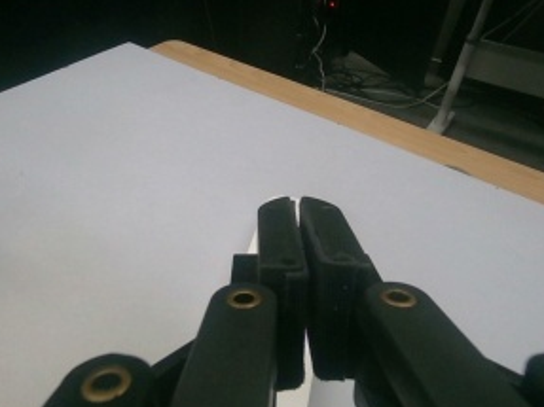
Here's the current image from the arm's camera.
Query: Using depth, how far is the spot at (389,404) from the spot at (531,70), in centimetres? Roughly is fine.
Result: 203 cm.
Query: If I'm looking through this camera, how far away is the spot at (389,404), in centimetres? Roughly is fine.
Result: 6 cm.
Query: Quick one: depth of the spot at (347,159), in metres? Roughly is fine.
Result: 0.49 m.
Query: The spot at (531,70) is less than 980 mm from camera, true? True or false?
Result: False.
